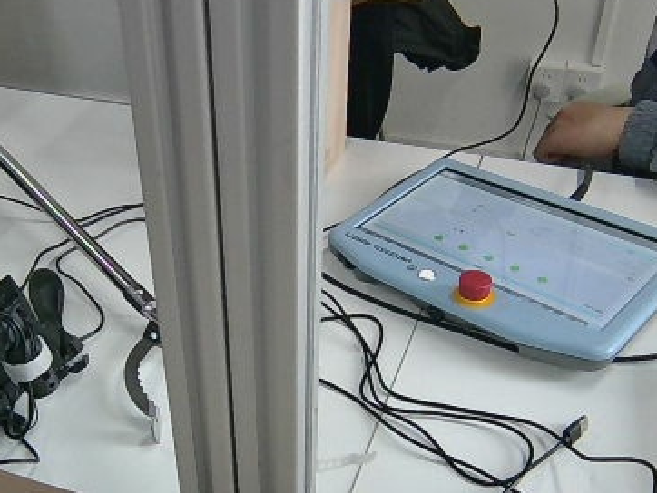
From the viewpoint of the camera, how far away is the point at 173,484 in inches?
24.23

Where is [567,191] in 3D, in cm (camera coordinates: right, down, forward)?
(26.3, -6.0, 98.1)

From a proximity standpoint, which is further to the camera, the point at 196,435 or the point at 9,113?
the point at 9,113

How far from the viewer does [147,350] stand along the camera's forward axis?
72.2 cm

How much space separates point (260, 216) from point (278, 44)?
0.065 m

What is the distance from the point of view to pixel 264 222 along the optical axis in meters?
0.301

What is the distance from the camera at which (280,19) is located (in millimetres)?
256

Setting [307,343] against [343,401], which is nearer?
[307,343]

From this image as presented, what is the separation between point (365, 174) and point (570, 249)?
0.892ft

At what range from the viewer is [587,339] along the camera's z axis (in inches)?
28.67

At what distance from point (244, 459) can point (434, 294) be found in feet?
1.420

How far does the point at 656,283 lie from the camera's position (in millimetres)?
791

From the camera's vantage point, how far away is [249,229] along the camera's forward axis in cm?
30.1

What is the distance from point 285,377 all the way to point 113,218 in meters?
0.647

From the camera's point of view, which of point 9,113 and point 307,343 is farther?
point 9,113

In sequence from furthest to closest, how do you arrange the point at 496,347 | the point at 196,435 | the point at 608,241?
the point at 608,241 > the point at 496,347 > the point at 196,435

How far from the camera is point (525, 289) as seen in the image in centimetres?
78.5

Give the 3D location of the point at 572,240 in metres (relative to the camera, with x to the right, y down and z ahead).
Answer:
(0.235, -0.005, 0.853)

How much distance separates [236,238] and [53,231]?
26.13 inches

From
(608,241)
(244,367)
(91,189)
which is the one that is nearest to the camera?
(244,367)

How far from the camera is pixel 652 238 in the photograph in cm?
85.1

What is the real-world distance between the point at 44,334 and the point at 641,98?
2.830 feet

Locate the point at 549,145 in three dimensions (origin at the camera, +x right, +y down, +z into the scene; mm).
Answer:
(273, -124, 1105)
